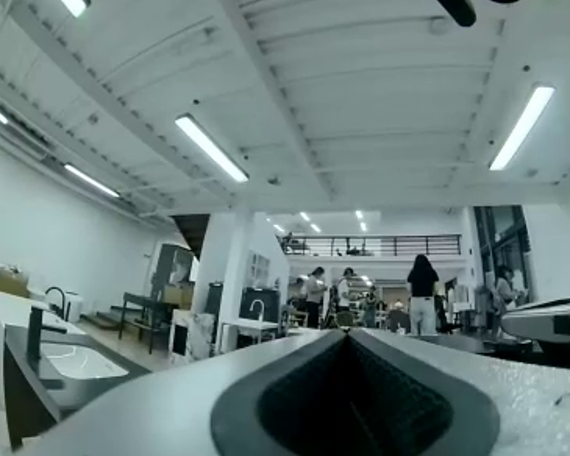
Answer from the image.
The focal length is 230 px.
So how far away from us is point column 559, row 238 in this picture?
219.0 cm.
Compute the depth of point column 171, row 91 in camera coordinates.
224.7 cm.
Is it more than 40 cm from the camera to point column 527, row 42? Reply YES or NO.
YES.
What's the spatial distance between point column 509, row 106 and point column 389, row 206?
221.0 cm.
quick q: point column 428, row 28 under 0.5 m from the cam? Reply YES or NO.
NO.
